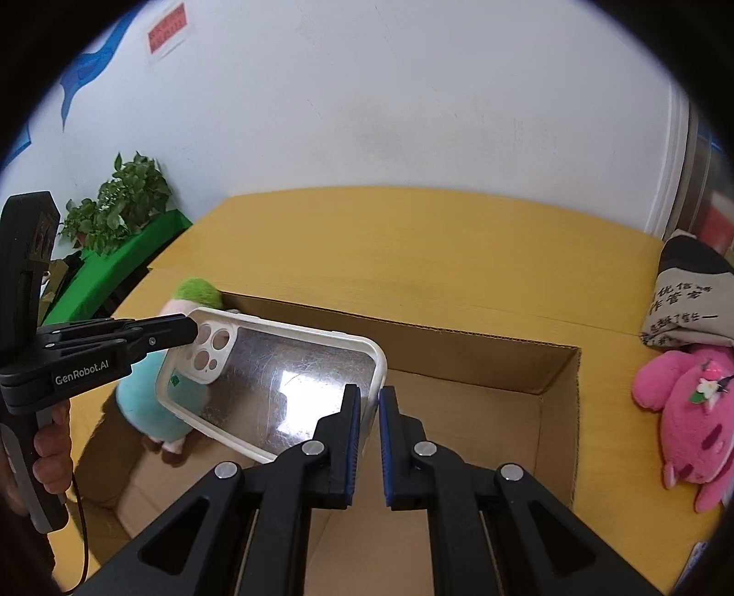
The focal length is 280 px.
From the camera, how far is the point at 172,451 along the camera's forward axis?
0.239 meters

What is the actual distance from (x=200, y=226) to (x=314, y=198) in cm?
38.5

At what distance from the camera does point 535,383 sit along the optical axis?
254 millimetres

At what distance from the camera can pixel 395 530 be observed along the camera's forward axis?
0.648 ft

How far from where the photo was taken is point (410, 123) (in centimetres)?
50.8

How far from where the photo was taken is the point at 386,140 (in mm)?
557

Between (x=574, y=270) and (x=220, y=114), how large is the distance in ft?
3.142

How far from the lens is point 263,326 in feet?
0.543

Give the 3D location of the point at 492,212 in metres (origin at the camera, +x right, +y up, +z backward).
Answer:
(0.273, 0.232, -0.552)

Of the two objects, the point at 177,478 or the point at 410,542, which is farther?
the point at 177,478

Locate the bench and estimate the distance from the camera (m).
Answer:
(413, 239), 0.505 m

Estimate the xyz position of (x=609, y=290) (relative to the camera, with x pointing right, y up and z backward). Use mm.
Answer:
(419, 48, -358)

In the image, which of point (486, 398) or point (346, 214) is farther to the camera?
point (346, 214)

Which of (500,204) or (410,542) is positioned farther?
(500,204)

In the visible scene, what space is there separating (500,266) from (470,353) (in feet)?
0.790

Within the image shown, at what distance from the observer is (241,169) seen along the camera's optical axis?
716mm

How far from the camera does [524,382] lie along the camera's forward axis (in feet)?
0.852

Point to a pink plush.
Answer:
(688, 413)

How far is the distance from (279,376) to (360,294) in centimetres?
27.9
